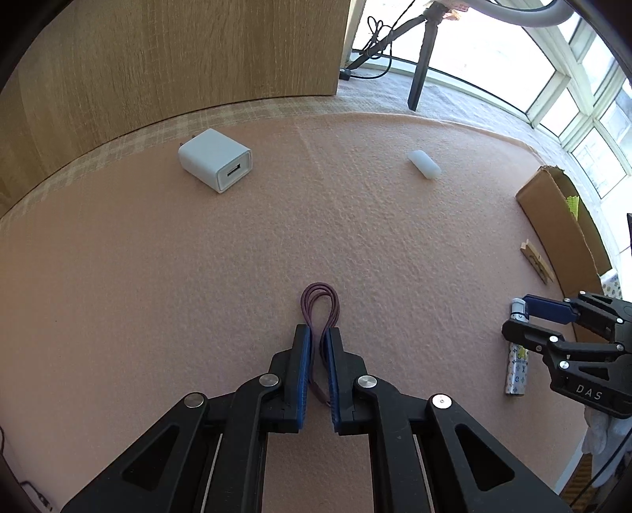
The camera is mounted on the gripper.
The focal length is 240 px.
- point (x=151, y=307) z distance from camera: 11.7 cm
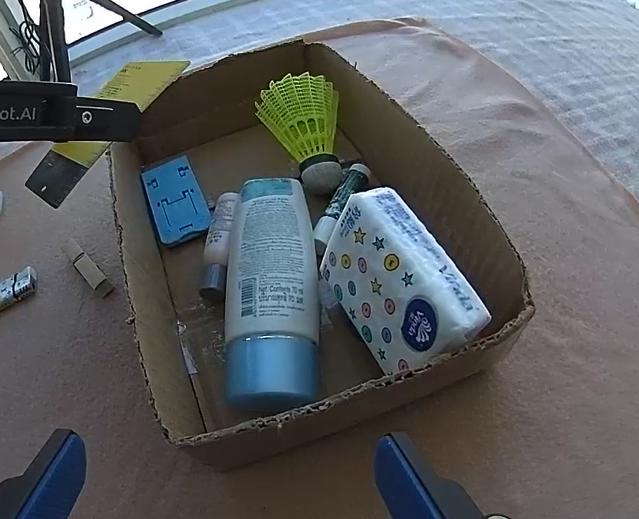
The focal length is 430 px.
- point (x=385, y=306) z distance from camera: 17.8 cm
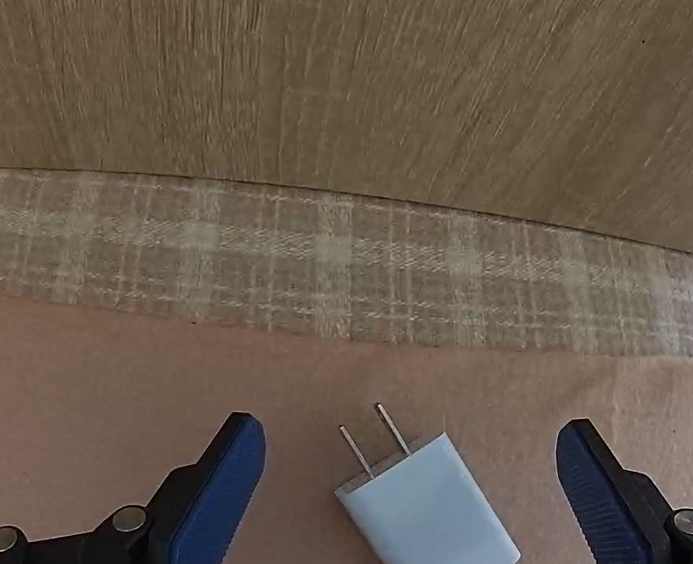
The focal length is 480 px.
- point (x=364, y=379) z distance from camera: 14.7 cm
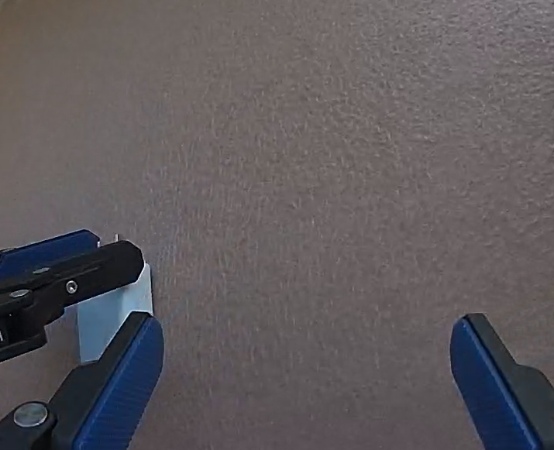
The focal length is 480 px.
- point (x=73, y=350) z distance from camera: 23.7 cm
